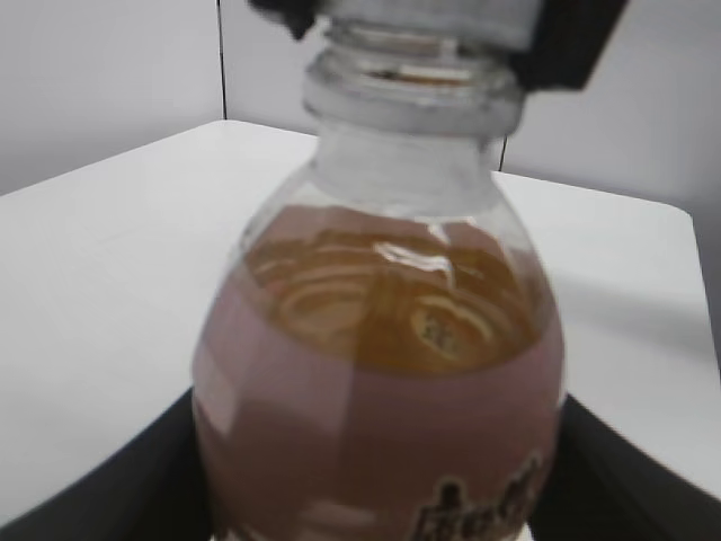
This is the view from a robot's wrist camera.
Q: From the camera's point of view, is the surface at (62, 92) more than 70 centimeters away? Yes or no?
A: no
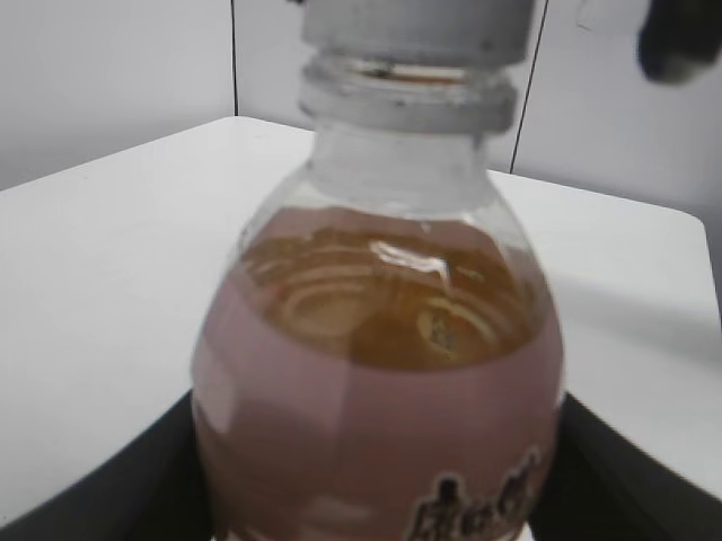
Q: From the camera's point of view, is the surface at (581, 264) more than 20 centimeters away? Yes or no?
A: yes
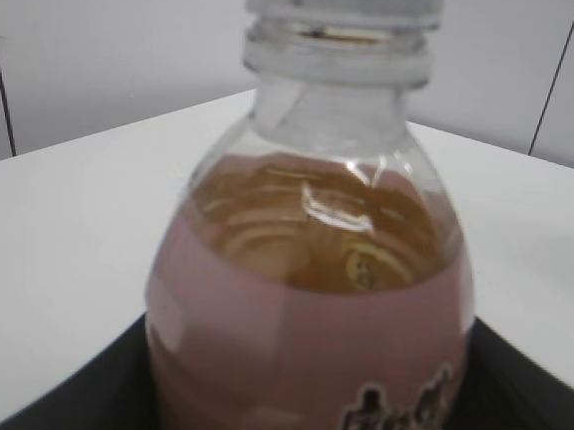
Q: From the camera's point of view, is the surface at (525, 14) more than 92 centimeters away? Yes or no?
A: no
